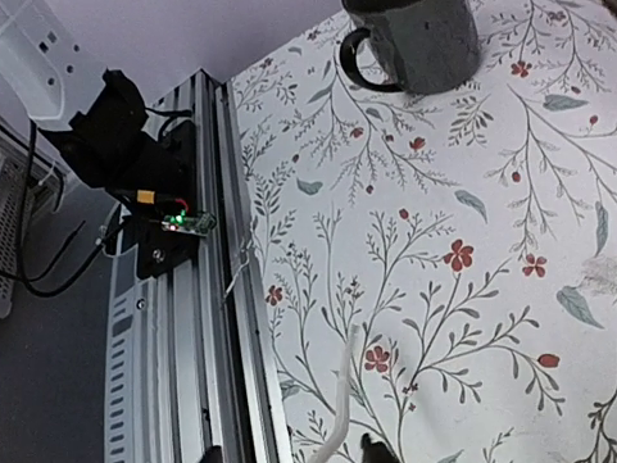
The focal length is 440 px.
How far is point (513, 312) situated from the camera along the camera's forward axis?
215 mm

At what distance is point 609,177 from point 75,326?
1.588 feet

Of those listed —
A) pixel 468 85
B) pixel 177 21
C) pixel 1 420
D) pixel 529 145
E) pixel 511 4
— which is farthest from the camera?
pixel 177 21

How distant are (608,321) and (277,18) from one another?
517 millimetres

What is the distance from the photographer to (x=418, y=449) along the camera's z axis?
0.202m

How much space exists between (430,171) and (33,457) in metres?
0.454

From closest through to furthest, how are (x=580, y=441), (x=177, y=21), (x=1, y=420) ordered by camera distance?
(x=580, y=441), (x=1, y=420), (x=177, y=21)

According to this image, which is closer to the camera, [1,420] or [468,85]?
[468,85]

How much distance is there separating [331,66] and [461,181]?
0.206 metres

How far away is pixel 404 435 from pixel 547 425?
75 mm

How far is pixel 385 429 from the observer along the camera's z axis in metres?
0.217

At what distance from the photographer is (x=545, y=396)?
0.184 m

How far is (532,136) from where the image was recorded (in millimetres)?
261

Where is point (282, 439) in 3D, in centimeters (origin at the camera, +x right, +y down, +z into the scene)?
(-1.5, 12.5, 24.2)

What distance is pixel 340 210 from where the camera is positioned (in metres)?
0.312

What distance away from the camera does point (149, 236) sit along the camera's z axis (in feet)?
1.313

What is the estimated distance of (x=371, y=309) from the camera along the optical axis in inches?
10.24

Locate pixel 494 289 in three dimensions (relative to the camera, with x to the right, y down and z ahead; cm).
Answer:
(10.3, 3.2, 22.7)

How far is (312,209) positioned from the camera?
1.072ft

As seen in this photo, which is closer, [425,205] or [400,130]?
[425,205]

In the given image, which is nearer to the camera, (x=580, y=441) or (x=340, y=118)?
(x=580, y=441)

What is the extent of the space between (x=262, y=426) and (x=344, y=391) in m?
0.060

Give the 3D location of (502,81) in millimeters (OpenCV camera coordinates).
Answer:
(147, -114, 297)
